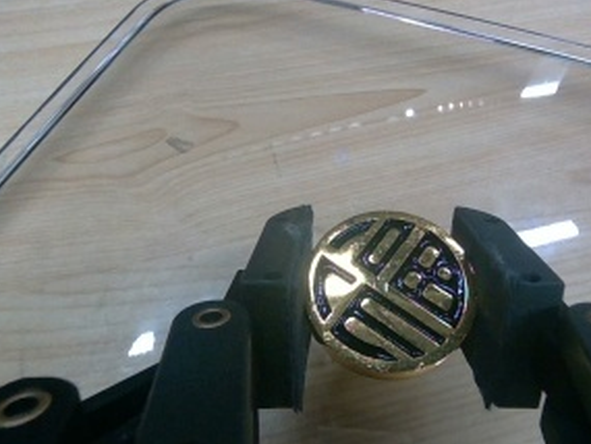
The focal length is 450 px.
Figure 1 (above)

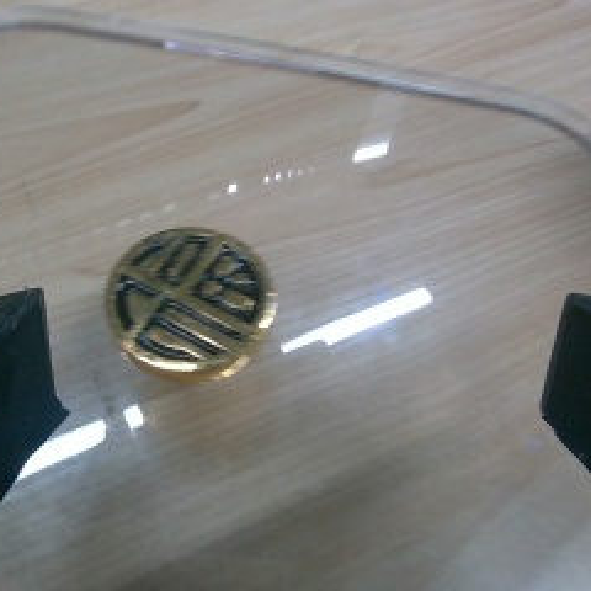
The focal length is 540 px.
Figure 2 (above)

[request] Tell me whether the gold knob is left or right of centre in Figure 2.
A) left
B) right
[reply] A
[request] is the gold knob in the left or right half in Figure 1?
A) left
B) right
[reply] B
